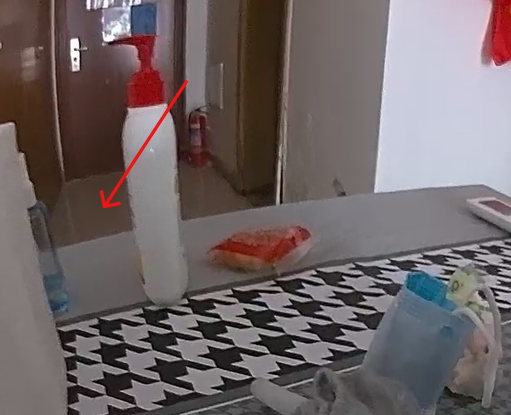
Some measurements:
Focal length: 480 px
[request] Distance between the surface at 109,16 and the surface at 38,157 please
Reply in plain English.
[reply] The actual distance between the surface at 109,16 and the surface at 38,157 is close to 1.37 m.
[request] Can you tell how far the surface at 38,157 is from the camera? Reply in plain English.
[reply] The surface at 38,157 has a depth from the camera of 2.67 m.
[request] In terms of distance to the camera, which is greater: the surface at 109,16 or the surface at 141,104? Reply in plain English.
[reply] From the camera's viewpoint, the farther of the surface at 109,16 and the surface at 141,104 is the surface at 109,16.
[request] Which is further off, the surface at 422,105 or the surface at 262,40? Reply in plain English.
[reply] Given the surface at 422,105 and the surface at 262,40, the farther one from the lens is the surface at 262,40.
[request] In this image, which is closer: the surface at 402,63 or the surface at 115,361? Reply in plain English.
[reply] Of the surface at 402,63 and the surface at 115,361, the lower depth value goes to the surface at 115,361.
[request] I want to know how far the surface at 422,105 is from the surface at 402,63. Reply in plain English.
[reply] The Euclidean distance from the surface at 422,105 to the surface at 402,63 measures 0.16 m.
